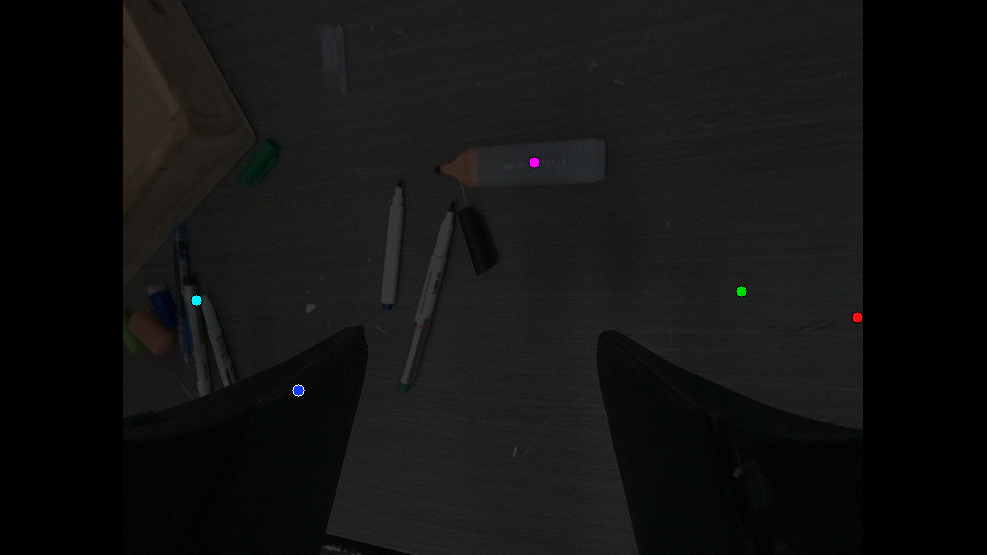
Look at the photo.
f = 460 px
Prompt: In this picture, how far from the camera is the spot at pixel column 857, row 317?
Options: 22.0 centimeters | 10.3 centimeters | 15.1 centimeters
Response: 22.0 centimeters

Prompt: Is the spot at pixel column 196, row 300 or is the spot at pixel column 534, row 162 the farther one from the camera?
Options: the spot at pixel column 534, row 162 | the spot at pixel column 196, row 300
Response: the spot at pixel column 196, row 300

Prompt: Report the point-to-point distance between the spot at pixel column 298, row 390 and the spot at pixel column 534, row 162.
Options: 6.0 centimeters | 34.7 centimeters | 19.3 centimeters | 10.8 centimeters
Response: 19.3 centimeters

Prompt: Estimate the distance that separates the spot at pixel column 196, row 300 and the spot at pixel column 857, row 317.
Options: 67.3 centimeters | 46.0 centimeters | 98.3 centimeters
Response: 46.0 centimeters

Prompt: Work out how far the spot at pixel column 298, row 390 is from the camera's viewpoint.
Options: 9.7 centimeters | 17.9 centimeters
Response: 9.7 centimeters

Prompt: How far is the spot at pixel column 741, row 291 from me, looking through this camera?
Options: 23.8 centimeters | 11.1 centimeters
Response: 23.8 centimeters

